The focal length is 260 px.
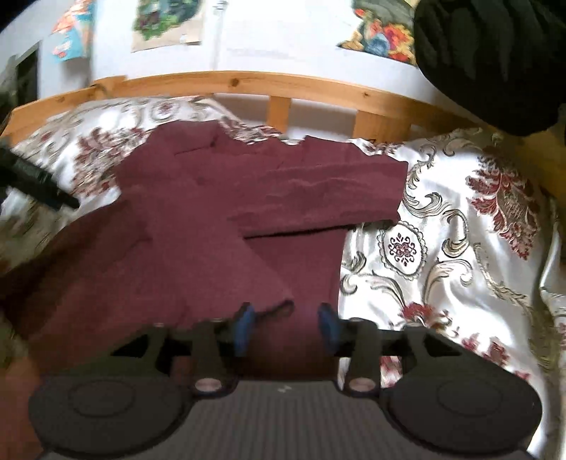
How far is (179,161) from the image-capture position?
0.421 meters

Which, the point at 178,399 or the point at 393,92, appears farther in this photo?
the point at 393,92

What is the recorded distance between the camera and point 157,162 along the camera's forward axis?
406 mm

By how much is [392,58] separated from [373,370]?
25.27 inches

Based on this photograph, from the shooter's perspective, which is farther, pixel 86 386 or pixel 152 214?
pixel 152 214

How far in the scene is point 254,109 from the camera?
1.801ft

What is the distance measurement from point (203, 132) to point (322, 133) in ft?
0.856

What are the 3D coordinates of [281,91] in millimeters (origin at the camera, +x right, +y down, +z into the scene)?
(-13, -332, 497)

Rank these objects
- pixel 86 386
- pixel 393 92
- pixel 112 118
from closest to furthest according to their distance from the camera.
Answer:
pixel 86 386
pixel 112 118
pixel 393 92

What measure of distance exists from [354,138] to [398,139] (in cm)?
9.6

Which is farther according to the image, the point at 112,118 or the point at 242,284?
the point at 112,118

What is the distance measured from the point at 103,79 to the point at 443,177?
2.896 ft

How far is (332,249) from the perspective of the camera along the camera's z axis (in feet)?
0.963

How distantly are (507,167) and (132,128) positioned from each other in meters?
0.698

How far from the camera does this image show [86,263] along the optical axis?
243mm

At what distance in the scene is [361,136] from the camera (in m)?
0.514

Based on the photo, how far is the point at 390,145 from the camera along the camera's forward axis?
449 millimetres

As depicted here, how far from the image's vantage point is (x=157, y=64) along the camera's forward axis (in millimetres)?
551

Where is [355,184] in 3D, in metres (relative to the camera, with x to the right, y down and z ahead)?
(0.090, -0.082, 0.331)

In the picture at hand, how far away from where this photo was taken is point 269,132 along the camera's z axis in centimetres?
52.1

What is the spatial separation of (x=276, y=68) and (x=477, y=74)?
0.460 metres

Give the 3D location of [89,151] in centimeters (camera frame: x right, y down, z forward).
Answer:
(-36.5, -17.6, 36.4)

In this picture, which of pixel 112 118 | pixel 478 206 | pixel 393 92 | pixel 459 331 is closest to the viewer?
pixel 459 331
